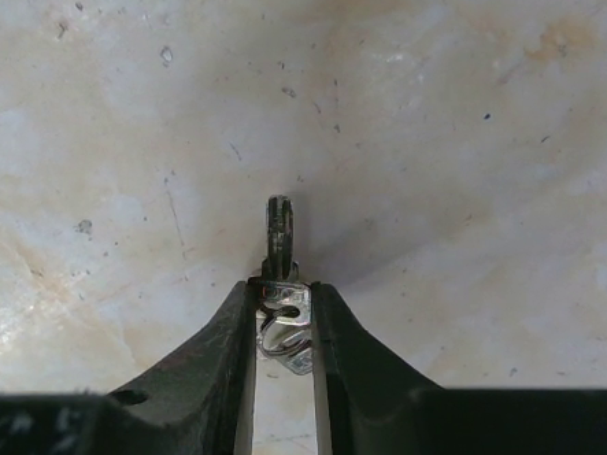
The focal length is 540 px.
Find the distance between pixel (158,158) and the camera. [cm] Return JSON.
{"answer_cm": 13.2}
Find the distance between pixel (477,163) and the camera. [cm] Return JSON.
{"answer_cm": 13.6}
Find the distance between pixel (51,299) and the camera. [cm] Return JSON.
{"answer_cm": 15.3}
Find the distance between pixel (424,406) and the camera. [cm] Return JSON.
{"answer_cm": 3.7}
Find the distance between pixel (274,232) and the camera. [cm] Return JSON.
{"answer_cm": 14.1}
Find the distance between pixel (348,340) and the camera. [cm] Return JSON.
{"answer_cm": 9.9}
